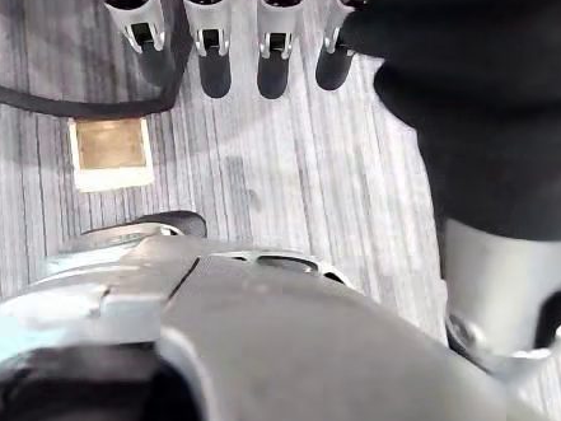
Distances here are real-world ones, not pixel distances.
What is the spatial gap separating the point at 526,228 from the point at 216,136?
584 millimetres

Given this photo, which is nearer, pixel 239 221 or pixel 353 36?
pixel 353 36

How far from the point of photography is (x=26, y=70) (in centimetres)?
53.6

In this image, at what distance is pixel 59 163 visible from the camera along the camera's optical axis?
54.3 cm

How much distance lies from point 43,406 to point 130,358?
0.068ft

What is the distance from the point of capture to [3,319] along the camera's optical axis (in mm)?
142

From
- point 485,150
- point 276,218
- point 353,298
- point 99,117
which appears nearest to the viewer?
point 485,150

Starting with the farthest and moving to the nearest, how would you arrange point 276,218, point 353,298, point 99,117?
point 276,218 > point 99,117 > point 353,298

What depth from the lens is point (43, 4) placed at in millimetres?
547

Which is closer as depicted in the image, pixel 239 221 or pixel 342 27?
pixel 342 27

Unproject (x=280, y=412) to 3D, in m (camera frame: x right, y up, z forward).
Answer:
(0.000, -0.043, 0.085)

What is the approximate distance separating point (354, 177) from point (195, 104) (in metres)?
0.305

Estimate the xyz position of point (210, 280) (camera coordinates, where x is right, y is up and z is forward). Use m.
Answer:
(-0.025, -0.024, 0.135)

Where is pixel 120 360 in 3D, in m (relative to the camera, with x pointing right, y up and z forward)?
(-0.041, -0.038, 0.099)

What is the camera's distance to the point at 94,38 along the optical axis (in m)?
0.568

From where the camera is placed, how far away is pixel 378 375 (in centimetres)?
9.5

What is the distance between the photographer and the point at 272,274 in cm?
14.2

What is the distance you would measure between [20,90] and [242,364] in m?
0.610

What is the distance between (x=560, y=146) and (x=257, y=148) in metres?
0.598

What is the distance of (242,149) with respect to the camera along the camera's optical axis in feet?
2.085

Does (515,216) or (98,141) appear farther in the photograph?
(98,141)

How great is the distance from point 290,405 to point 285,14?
5.09 inches

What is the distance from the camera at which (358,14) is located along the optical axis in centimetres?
6.4
